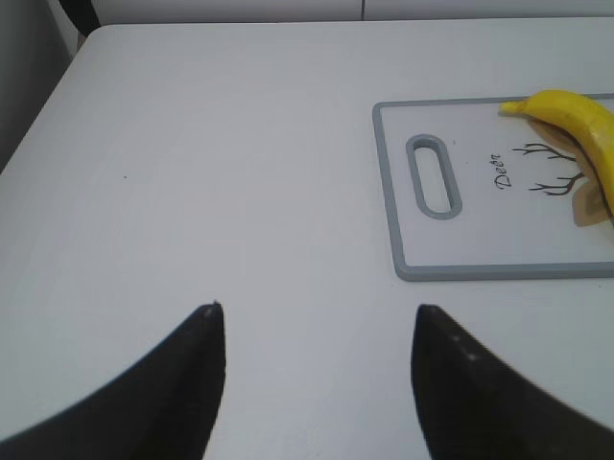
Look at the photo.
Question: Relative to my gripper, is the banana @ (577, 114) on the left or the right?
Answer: Hmm, right.

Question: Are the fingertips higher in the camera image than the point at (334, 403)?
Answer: Yes.

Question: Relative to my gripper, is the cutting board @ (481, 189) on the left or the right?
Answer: Hmm, right.

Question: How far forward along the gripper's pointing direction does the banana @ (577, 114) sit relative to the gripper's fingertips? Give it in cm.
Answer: Approximately 36.3 centimeters.

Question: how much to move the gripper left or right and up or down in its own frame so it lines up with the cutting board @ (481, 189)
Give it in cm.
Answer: Move the gripper 15.6 centimeters to the right and 5.8 centimeters down.

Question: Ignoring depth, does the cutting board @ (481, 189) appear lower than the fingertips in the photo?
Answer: No.

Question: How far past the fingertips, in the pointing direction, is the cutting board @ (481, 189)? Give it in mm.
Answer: Looks like 321 millimeters.

